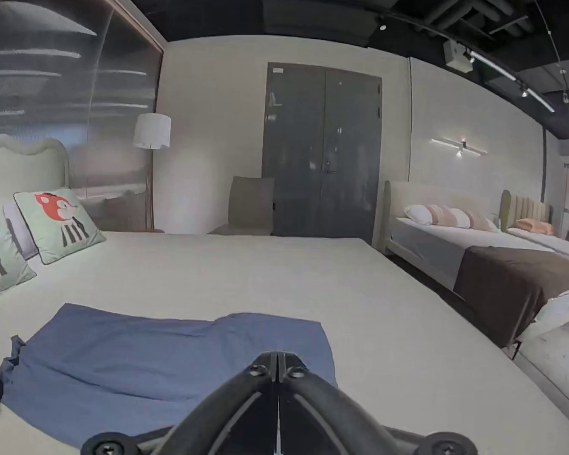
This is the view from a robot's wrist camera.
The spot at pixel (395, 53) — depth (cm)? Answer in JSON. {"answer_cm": 259.1}
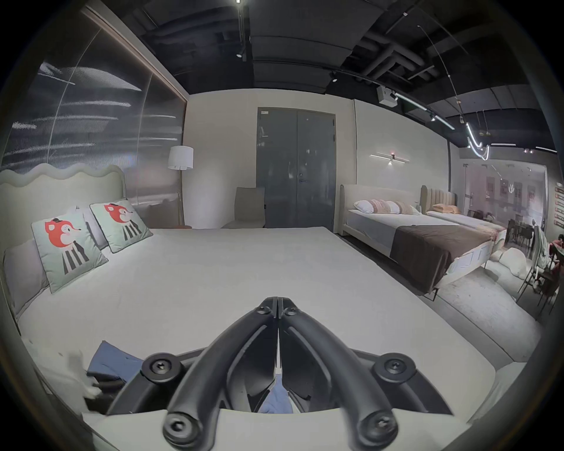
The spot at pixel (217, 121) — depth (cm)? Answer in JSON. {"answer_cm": 244.9}
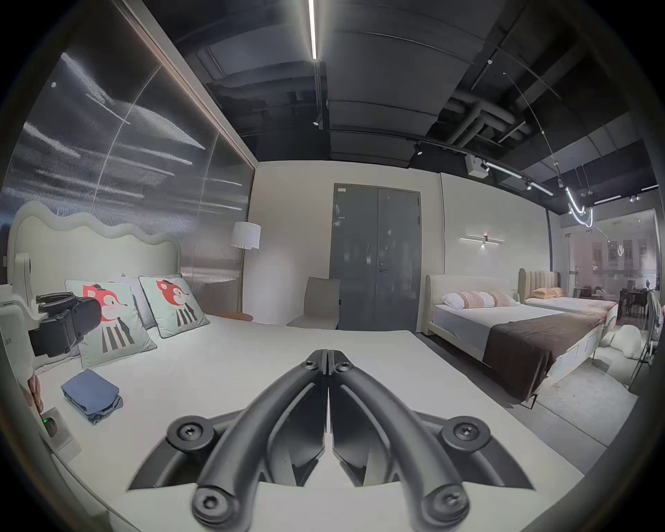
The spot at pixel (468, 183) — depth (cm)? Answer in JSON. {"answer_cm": 295.6}
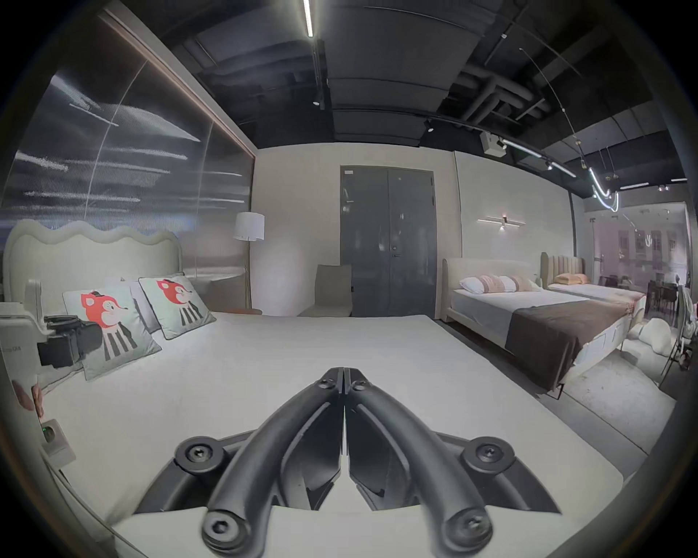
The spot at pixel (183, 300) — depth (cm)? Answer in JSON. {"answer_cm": 96.5}
